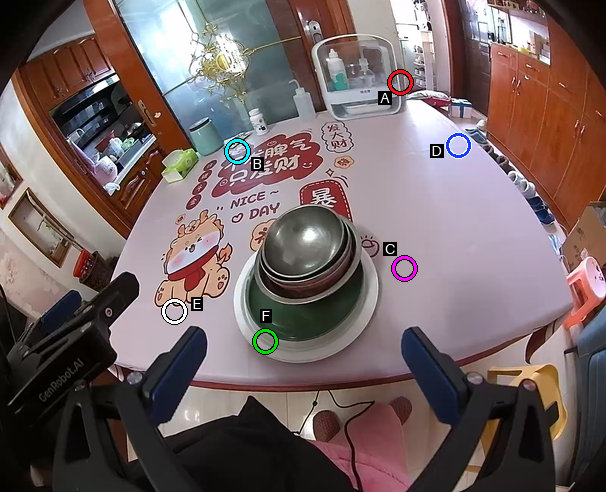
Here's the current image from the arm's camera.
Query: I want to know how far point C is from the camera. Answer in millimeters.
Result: about 337 millimeters
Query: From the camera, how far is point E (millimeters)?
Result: about 409 millimeters
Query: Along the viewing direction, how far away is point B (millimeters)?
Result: about 723 millimeters
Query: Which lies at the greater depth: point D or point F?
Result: point D
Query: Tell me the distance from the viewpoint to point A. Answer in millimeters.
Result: about 535 millimeters
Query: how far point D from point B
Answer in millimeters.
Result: about 705 millimeters
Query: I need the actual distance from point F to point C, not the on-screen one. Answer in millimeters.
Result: about 236 millimeters
